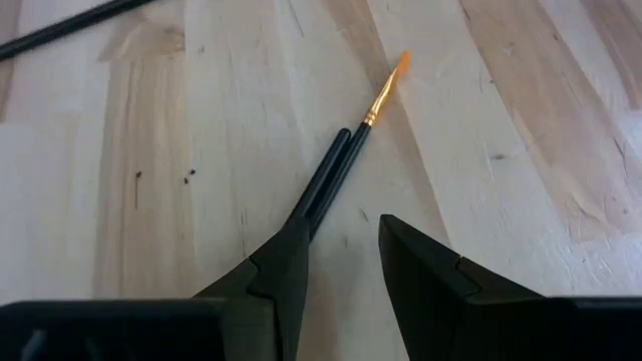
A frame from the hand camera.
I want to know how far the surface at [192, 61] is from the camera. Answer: Somewhere near 14.5 centimeters.
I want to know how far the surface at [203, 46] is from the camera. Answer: Somewhere near 14.8 centimeters.
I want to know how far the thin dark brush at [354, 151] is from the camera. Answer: Somewhere near 12.6 centimeters.
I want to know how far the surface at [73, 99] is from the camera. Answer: Somewhere near 13.6 centimeters.
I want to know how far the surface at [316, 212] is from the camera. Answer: Somewhere near 11.7 centimeters.
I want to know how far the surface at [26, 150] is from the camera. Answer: Somewhere near 12.6 centimeters.
